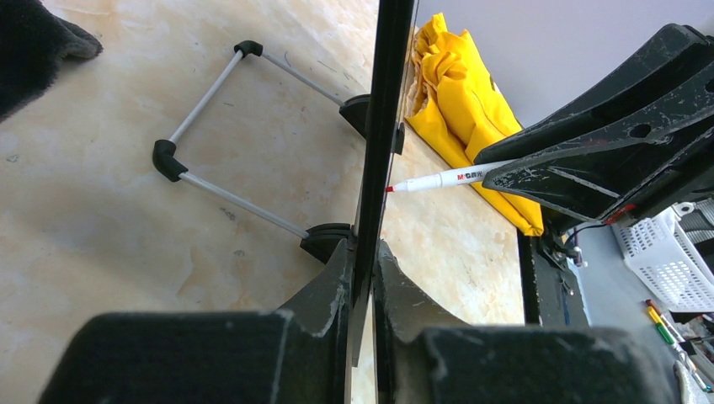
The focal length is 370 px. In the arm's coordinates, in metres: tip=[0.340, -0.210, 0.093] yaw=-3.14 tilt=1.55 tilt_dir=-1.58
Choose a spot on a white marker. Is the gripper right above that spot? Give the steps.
White marker: at (469, 174)
Spot straight below the gripper: (273, 314)
Gap right in the picture ≈ 0.068 m
Gap up in the picture ≈ 0.070 m
Picture right, in the arm's axes = (cos(yaw), sin(yaw)) = (cos(-3.14), sin(-3.14)) = (-1.000, -0.002)
Picture up, in the arm's axes = (-sin(yaw), cos(yaw)) = (0.002, -1.000)
Move = gap right × picture right + gap up × picture up = 0.068 × (-1.000, -0.002) + 0.070 × (0.002, -1.000) = (-0.068, -0.070) m
New position = tip + move = (0.340, -0.210) + (-0.068, -0.070) = (0.272, -0.280) m
Length of the move = √((-0.068)² + (-0.070)²) = 0.098 m
Lined up (within 0.02 m)? 0.098 ≥ 0.02, so no
